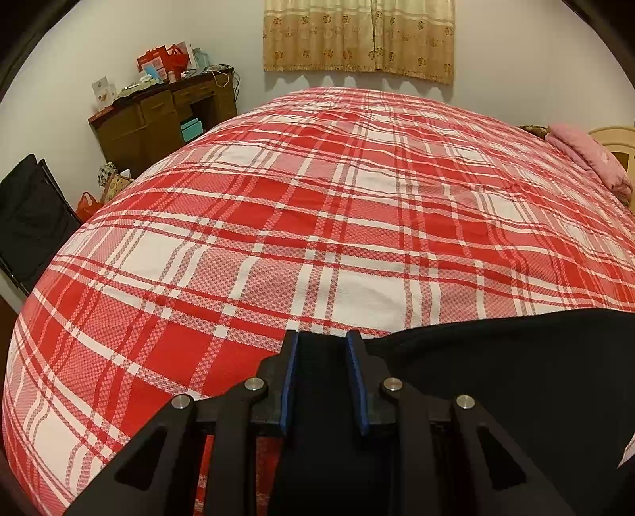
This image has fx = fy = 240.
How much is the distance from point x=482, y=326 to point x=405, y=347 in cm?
4.5 cm
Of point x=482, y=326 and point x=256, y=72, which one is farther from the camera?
Point x=256, y=72
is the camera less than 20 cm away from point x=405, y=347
Yes
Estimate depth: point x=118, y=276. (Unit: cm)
13.1 cm
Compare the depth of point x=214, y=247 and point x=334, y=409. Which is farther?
Point x=214, y=247
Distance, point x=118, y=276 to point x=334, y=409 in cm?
16.5 cm
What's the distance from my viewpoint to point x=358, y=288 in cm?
14.3 cm
